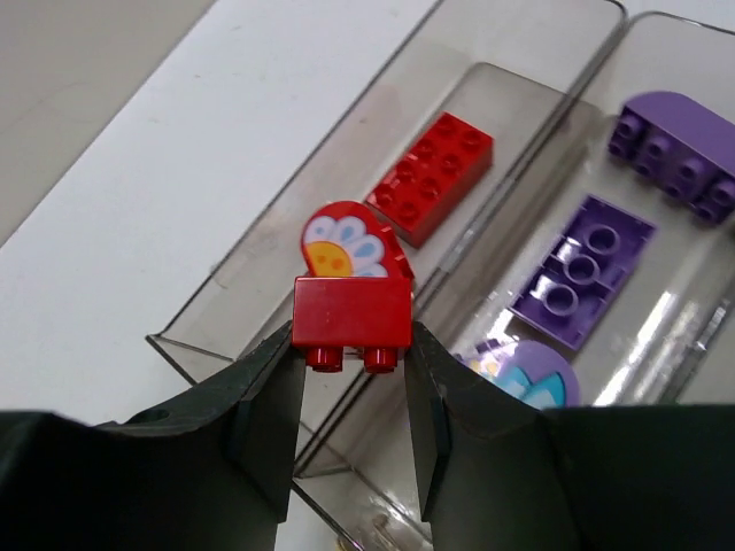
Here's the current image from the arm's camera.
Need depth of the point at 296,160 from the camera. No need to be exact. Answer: About 27 cm.
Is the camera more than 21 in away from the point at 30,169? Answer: No.
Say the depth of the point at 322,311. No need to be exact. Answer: About 12 cm.
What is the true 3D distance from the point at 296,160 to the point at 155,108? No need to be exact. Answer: About 12 cm.
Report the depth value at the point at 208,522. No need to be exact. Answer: About 7 cm.
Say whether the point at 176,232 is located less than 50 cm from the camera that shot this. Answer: Yes.
